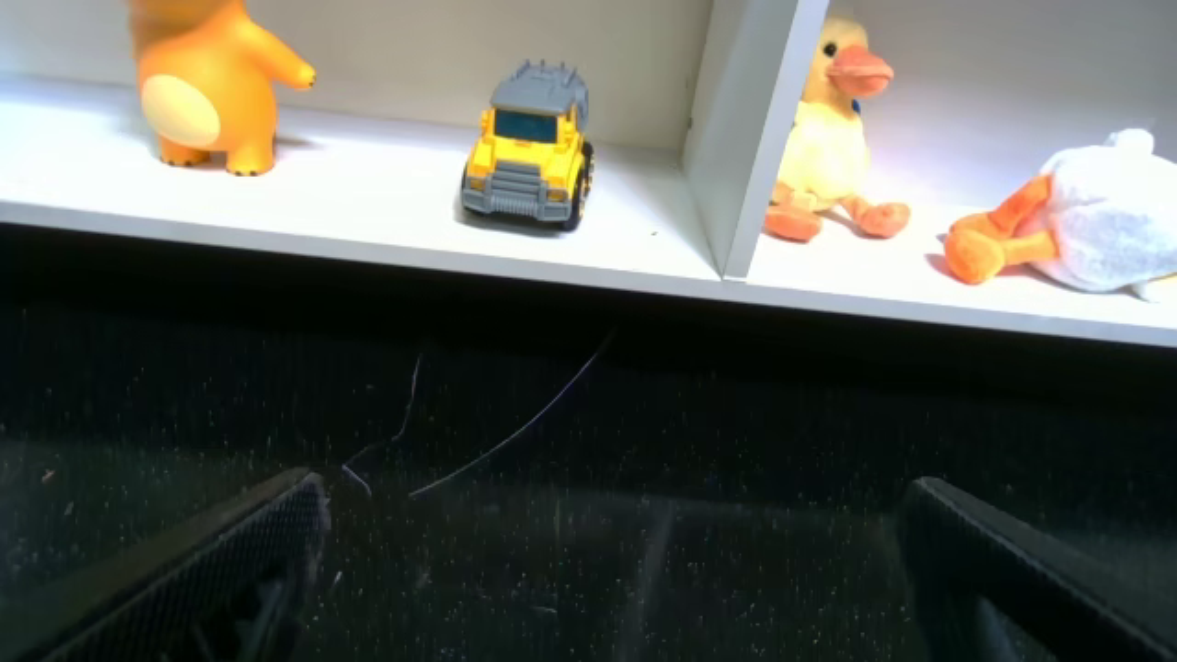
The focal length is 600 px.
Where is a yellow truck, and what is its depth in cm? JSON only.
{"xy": [528, 166], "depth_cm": 29.1}
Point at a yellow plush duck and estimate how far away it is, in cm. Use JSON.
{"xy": [828, 155], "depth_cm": 34.4}
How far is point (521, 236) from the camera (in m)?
0.313
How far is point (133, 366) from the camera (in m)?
0.334
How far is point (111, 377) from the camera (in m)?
0.324
